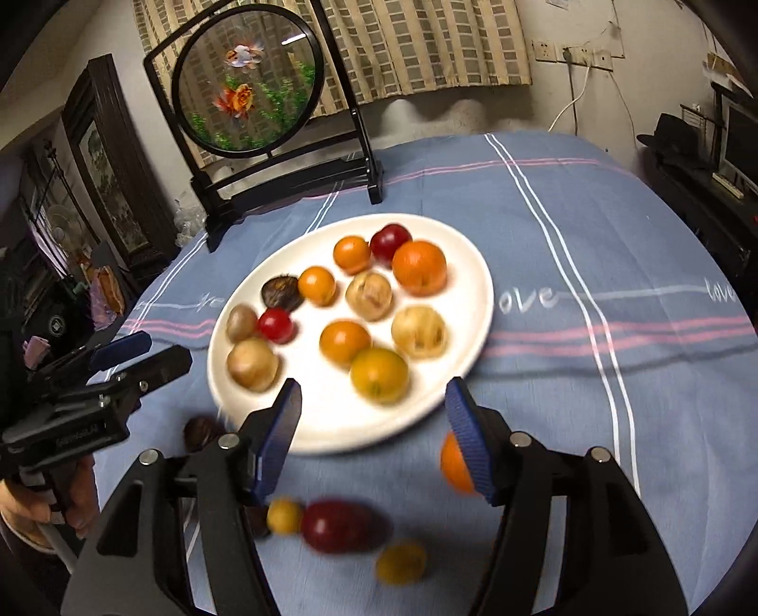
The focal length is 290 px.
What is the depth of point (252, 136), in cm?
41.6
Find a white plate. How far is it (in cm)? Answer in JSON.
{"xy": [479, 280], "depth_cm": 21.5}
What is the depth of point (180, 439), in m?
0.214
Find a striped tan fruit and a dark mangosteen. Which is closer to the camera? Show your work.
Striped tan fruit: pixel (370, 295), depth ≈ 22.8 cm
Dark mangosteen: pixel (283, 294), depth ≈ 27.4 cm
Depths: 22.8 < 27.4
Answer: striped tan fruit
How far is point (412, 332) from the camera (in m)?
0.187
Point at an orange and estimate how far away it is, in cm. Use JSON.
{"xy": [455, 467], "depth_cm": 13.1}
